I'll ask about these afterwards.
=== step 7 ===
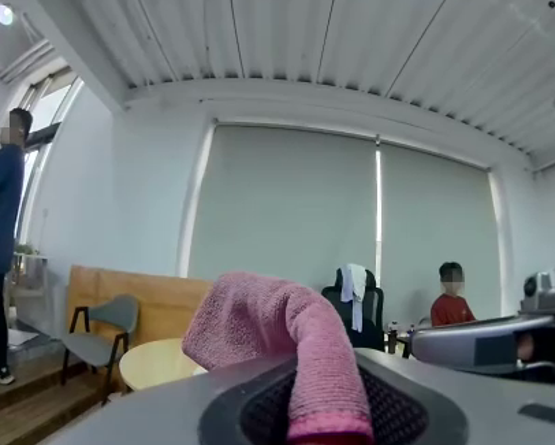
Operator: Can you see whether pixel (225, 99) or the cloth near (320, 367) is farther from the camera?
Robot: pixel (225, 99)
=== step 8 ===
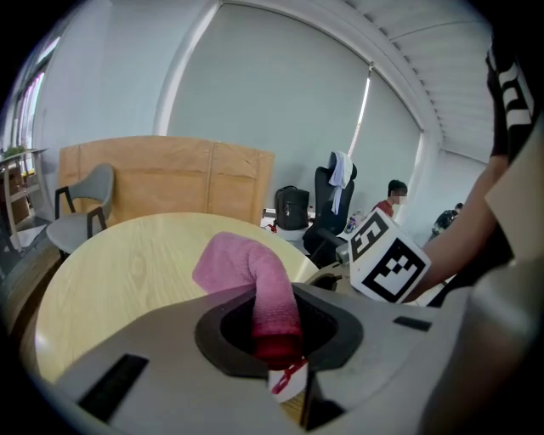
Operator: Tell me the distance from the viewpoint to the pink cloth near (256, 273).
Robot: about 0.10m
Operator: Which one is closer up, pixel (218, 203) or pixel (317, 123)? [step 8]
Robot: pixel (218, 203)
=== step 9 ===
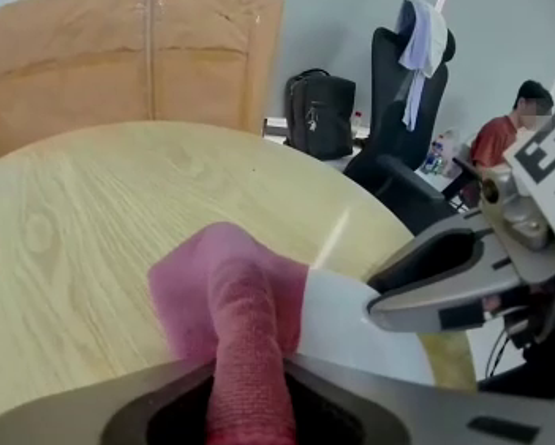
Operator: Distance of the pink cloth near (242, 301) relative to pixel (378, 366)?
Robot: about 0.13m
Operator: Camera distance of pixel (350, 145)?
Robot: about 1.25m
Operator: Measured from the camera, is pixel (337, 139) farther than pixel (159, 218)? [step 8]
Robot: yes
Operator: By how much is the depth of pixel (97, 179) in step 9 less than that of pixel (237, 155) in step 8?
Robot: 0.57m
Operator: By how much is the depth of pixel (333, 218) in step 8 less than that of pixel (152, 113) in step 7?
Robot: 1.14m
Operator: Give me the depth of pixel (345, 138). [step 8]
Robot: about 1.18m
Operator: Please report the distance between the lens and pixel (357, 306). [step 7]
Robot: about 1.41m
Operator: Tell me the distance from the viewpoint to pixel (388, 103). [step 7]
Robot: about 1.96m
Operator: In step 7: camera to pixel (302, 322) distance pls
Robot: about 0.09m
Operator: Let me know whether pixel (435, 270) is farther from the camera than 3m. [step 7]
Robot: no
